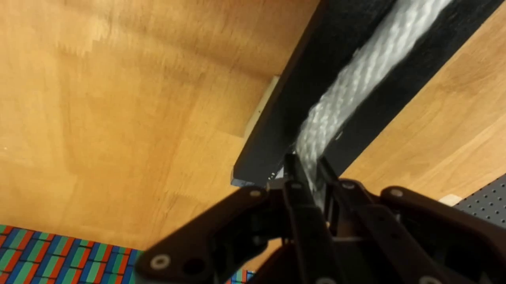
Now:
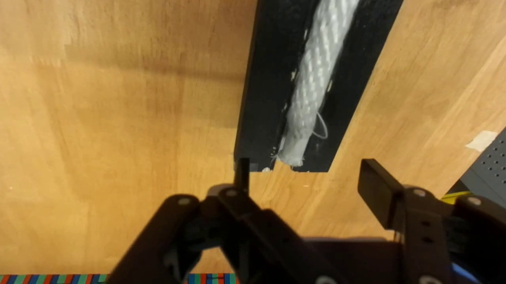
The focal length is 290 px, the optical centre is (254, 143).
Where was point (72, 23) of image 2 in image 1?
[106, 23]
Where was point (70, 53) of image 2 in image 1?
[96, 48]
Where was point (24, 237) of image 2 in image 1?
[7, 192]
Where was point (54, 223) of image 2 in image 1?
[40, 187]
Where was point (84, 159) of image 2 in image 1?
[84, 139]
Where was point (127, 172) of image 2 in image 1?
[122, 159]
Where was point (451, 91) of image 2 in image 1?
[433, 157]
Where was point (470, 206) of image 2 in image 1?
on the gripper
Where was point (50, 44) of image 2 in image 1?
[79, 37]
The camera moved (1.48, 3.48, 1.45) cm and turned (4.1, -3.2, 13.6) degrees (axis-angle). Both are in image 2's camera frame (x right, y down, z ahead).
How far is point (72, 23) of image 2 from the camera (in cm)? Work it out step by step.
Match in image 1: (106, 23)
Lens distortion: small
Corrected for the turn = (106, 23) rotated by (-4.1, 3.2, -13.6) degrees = (108, 83)
Parallax in y = 83 - 23 = 60 px
Pixels from centre = 83 - 143 = -60 px
Depth = (focal length * move down - pixels from centre * move ahead) / parallax = (290 * 3.48 - (-60) * 1.45) / 60 = (1009.2 - (-87)) / 60 = 1096.2 / 60 = 18.3 cm
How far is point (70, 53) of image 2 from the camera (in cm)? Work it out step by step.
Match in image 1: (96, 48)
Lens distortion: small
Corrected for the turn = (96, 48) rotated by (-4.1, 3.2, -13.6) degrees = (104, 109)
Parallax in y = 109 - 53 = 56 px
Pixels from centre = 109 - 143 = -34 px
Depth = (focal length * move down - pixels from centre * move ahead) / parallax = (290 * 3.48 - (-34) * 1.45) / 56 = (1009.2 - (-49.3)) / 56 = 1058.5 / 56 = 18.9 cm
